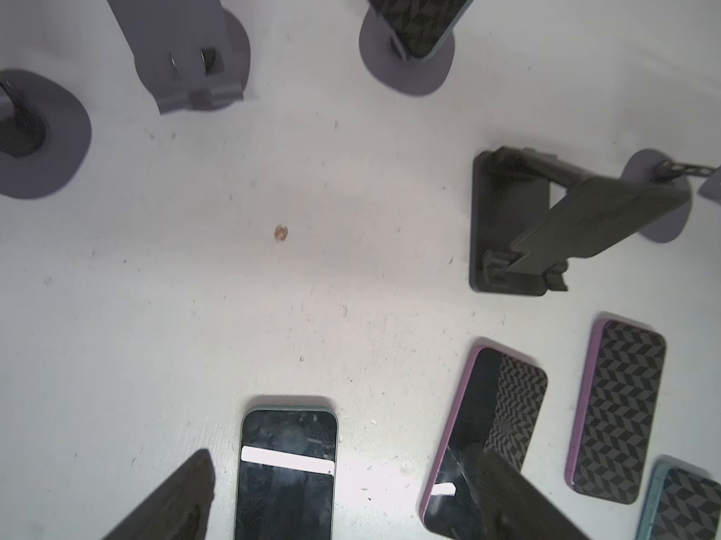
Would a small rightward shift of the gripper, as seen by the wrist camera, take it toward or away from the pink-edged phone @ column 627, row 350? Toward.
Swiping the pink-edged phone toward the gripper: right or left, from the camera's view? Left.
